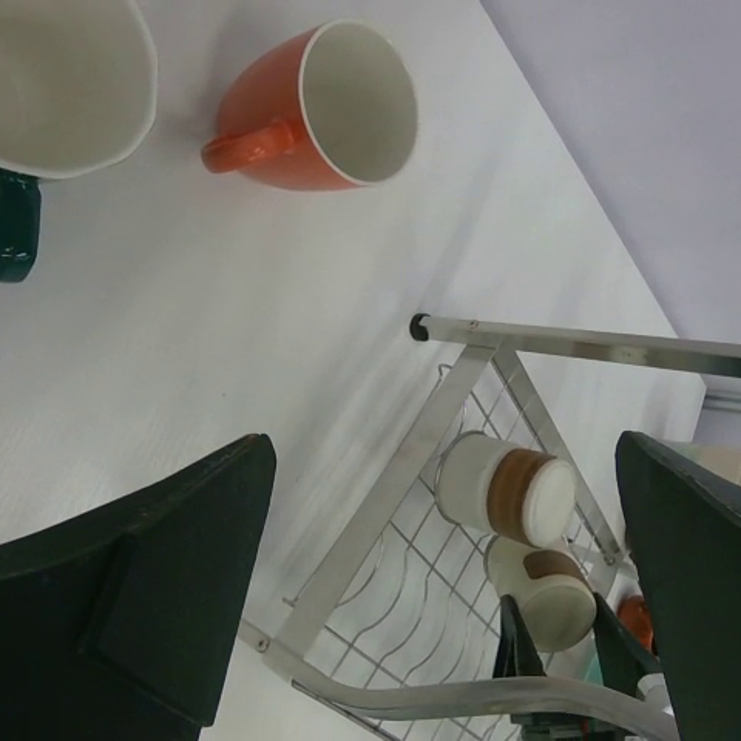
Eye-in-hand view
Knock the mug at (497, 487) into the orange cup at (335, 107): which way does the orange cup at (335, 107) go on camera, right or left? left
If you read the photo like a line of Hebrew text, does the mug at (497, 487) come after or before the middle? before
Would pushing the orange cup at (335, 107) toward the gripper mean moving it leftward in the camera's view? no
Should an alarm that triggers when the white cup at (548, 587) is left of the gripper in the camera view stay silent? yes
